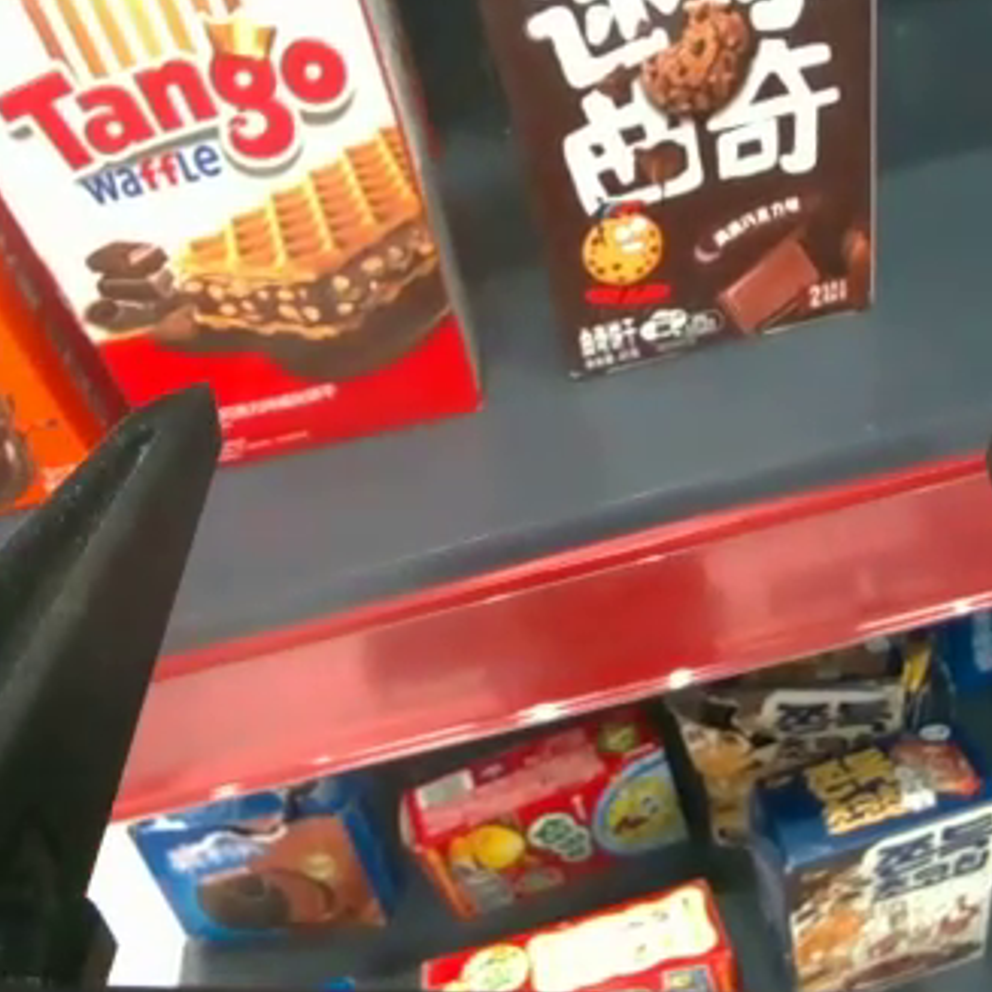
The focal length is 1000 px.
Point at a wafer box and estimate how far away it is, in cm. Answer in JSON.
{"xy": [183, 110], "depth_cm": 21.5}
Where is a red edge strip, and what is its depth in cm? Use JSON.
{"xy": [711, 596], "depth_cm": 24.0}
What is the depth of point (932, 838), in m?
0.429
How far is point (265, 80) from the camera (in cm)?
21.4
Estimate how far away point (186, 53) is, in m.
0.208
